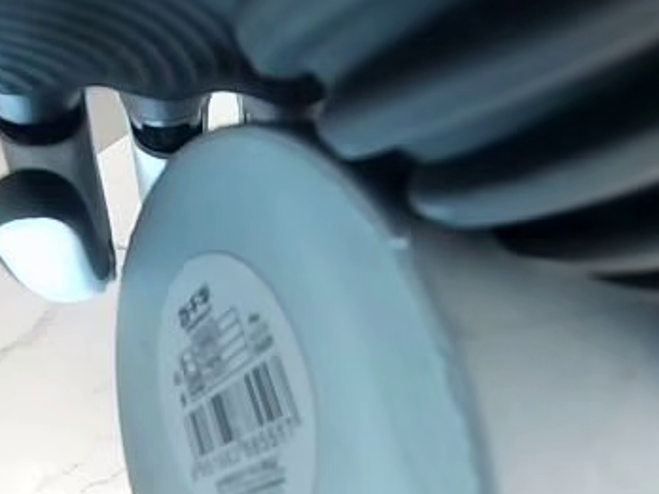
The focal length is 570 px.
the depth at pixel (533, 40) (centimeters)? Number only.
5.8
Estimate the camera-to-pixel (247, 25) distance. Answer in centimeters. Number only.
6.8
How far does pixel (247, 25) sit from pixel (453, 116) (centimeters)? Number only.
2.6
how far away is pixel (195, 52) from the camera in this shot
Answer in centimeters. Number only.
7.8
